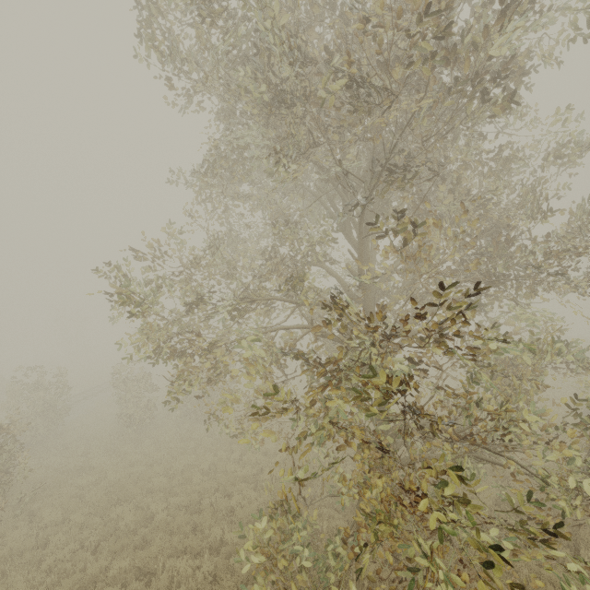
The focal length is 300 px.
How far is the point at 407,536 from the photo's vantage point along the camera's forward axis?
3.09 metres

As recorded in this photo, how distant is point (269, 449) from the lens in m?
13.9

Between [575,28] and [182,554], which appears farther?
[182,554]

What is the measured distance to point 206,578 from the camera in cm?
763

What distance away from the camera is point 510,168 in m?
7.36

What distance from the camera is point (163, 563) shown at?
312 inches

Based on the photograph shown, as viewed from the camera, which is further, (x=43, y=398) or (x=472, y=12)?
(x=43, y=398)

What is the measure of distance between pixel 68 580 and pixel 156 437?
934 cm

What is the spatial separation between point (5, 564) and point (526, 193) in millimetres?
17401

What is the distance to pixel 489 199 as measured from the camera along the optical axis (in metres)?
6.75

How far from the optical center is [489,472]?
1018cm

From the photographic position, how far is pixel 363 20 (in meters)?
3.32

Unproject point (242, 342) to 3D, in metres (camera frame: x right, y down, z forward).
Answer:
(-0.72, 0.65, 4.06)

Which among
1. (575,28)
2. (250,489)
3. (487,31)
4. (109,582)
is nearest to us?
(487,31)

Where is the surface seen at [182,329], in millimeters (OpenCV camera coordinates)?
(-2856, 874, 7461)

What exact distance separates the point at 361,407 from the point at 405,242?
2.37m

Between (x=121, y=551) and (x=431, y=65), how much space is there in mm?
13006

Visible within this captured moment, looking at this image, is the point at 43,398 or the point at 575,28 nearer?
the point at 575,28

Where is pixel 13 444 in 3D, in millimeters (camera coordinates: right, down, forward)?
(-10942, 5820, 11461)

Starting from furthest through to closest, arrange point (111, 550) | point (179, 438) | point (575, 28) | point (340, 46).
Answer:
point (179, 438) > point (111, 550) > point (340, 46) > point (575, 28)

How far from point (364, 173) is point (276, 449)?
1197cm
